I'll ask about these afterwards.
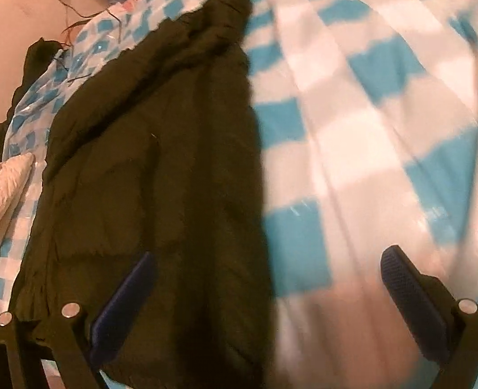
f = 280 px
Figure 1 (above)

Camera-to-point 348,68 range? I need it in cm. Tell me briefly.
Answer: 20.9 cm or so.
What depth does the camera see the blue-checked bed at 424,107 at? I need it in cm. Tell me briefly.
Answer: Close to 15.5 cm.
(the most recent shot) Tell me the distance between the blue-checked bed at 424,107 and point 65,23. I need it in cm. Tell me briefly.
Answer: Estimated: 152.4 cm.
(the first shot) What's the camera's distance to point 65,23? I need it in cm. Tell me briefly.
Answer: Approximately 97.3 cm.
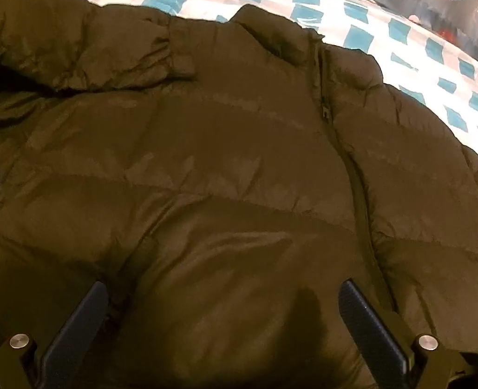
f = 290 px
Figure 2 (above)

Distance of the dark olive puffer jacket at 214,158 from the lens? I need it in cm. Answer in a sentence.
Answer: Its depth is about 18.6 cm.
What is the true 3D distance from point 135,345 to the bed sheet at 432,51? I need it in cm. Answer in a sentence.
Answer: That's roughly 76.4 cm.
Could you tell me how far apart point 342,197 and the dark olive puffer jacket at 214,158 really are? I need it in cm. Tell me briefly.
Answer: Best guess: 9.7 cm.
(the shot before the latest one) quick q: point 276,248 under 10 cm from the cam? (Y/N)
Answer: N.
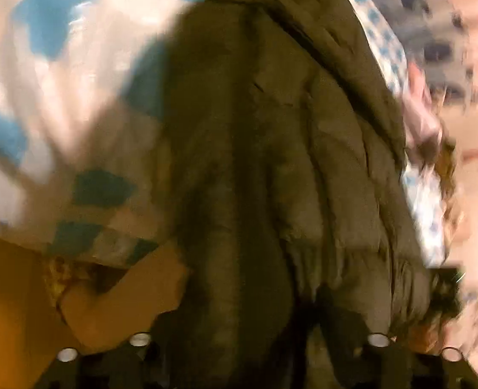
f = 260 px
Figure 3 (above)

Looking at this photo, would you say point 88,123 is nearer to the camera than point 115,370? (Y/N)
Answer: N.
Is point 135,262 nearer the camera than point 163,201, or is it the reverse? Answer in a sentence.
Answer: It looks like point 163,201 is nearer.
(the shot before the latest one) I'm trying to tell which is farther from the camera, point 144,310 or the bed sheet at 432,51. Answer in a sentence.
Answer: The farther one is the bed sheet at 432,51.
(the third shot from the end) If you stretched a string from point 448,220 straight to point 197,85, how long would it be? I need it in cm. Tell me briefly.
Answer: Roughly 29.4 cm in a straight line.
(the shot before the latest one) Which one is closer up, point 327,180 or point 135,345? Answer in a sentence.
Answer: It's point 135,345.
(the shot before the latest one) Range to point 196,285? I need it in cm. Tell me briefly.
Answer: Close to 13.4 cm.
